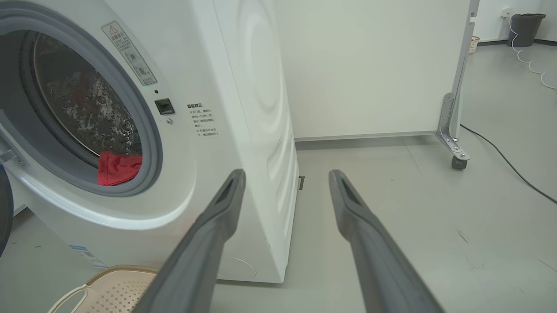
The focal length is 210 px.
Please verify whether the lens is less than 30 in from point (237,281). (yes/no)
Yes
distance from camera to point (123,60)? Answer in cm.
25.6 cm
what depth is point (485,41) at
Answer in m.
2.075 m
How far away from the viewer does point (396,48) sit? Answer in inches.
26.9 in
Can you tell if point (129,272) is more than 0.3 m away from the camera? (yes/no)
Yes
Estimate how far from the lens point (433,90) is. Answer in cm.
74.0 cm
